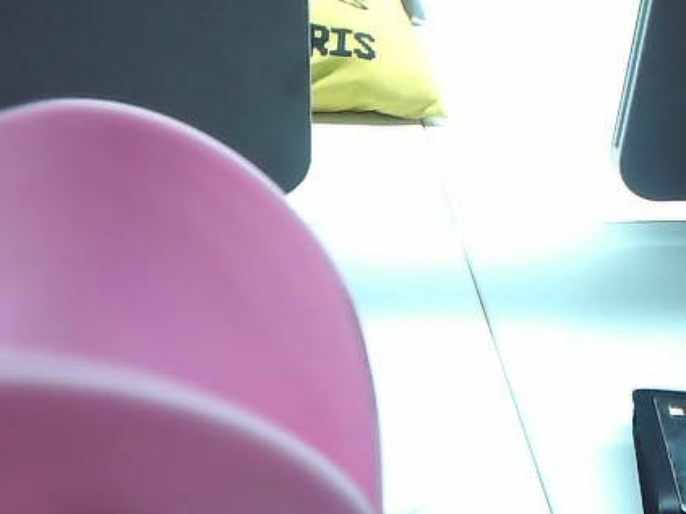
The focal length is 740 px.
**Check whether the point at column 545, row 273 lies at a greater depth than the point at column 493, row 500. Answer in JSON.**
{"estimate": true}

**Which lies at a shorter distance from the camera: the point at column 344, row 77 or the point at column 518, row 15? Answer in JSON.**
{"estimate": "point at column 344, row 77"}

**Check: the point at column 445, row 222 nearer than 27 centimeters to camera? Answer in JSON.**
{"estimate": false}

**How far is the point at column 501, row 268 from me, looking through this camera, in cm? Answer in JSON.**
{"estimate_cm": 46.4}

**need distance the point at column 493, row 500 to the point at column 501, row 268
(in cm) Answer in JSON.**
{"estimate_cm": 18.7}

